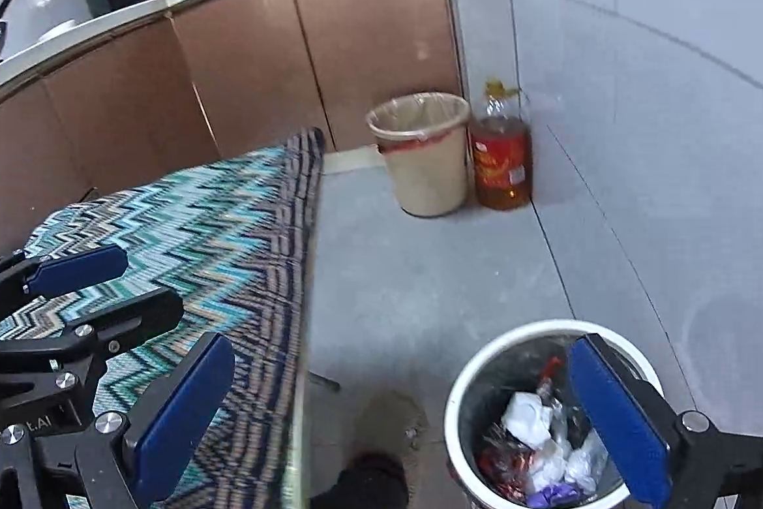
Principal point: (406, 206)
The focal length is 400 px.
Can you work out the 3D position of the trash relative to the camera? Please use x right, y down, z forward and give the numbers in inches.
[6.9, 11.0, 17.2]
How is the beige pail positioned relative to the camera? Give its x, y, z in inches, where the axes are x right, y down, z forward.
[2.5, -6.1, 39.4]
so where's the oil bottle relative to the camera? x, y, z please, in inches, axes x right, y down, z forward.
[10.2, -6.9, 39.3]
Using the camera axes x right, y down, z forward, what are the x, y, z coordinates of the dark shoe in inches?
[-2.2, 13.4, 17.1]
